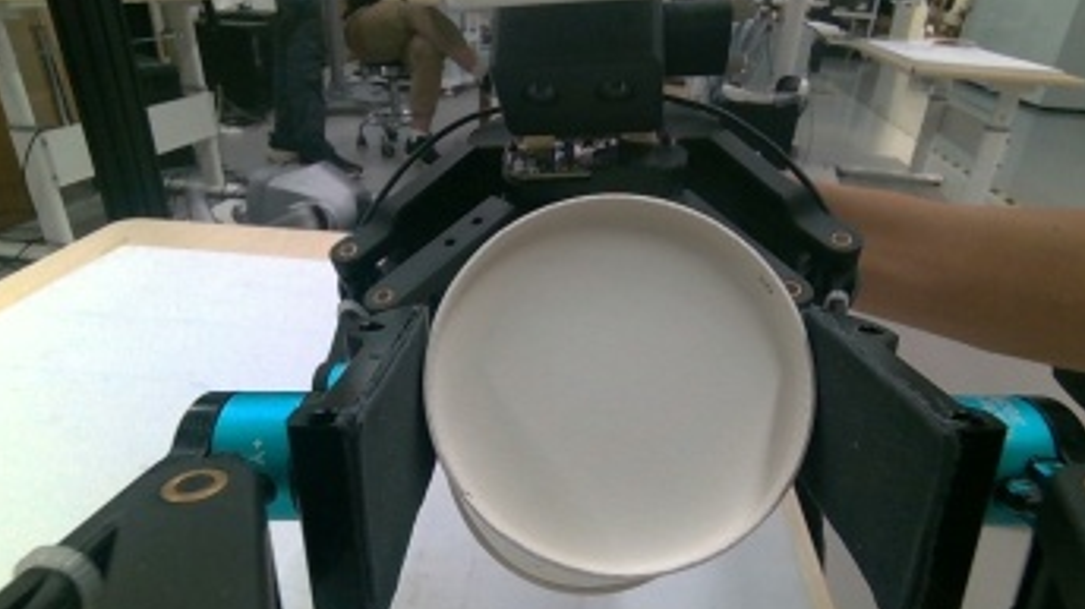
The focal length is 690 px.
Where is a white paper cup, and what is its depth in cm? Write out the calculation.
Pixel: (619, 383)
Opposite edges: (436, 447), (804, 325)
Span in the image = √((804 − 436)² + (447 − 325)²) = 388 px
Real span ≈ 5.1 cm
Depth = focal length × real span ÷ span in the image = 690 × 5.1 ÷ 388 = 9.1 cm
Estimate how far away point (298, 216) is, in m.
1.946
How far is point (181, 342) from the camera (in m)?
0.445
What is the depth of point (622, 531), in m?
0.087
